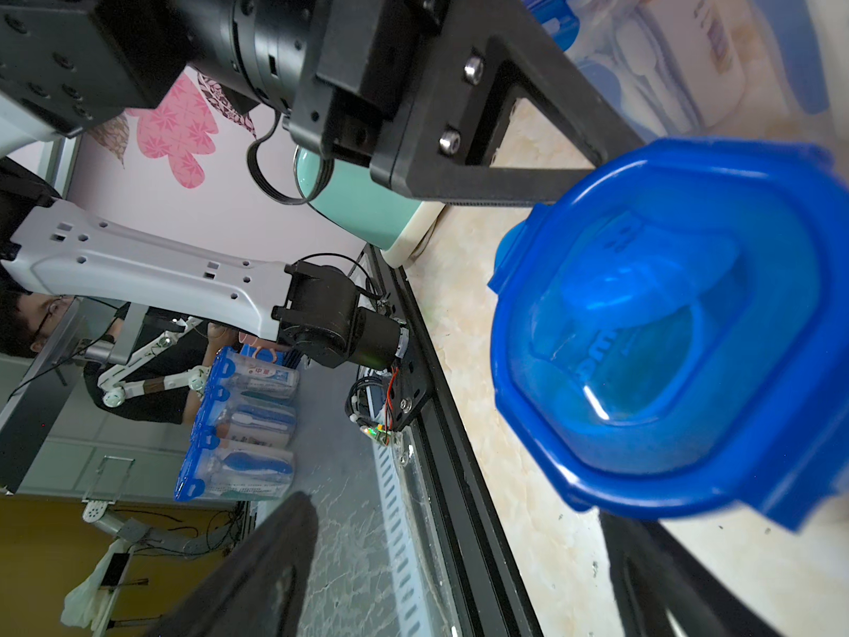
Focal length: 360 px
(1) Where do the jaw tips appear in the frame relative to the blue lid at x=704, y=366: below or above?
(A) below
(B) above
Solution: (A)
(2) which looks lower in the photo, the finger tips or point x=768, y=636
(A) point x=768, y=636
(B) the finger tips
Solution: (A)
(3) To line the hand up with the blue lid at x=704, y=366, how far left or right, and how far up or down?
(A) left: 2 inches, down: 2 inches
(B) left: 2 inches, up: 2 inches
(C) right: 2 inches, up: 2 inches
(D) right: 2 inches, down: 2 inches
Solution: (C)
